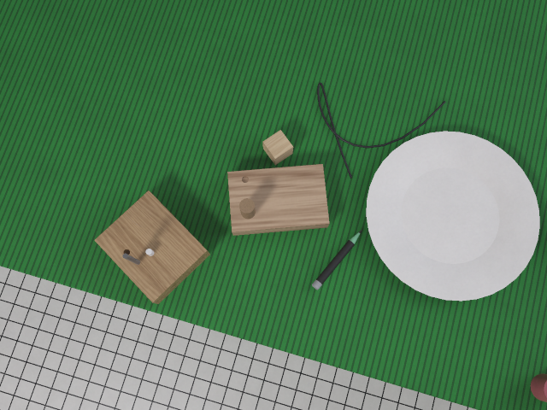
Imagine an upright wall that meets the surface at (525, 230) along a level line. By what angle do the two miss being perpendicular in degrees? 11
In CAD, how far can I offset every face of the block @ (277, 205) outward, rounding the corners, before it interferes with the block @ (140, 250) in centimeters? 4.0
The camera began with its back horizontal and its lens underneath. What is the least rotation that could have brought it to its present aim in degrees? 13
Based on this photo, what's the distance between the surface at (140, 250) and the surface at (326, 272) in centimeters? 24.7
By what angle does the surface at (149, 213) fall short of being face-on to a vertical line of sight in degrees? 0
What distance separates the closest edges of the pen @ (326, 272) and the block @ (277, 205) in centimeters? 3.3
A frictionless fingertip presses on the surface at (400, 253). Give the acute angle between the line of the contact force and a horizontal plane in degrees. 78
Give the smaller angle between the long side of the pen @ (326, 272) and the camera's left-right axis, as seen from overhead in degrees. 50
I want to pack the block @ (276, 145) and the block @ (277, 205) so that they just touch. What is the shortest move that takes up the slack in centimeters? 1.2
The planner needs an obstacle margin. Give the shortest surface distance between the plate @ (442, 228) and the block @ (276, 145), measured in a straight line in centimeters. 11.7
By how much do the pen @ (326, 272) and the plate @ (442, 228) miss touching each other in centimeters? 1.2
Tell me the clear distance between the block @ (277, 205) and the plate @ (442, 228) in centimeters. 5.3
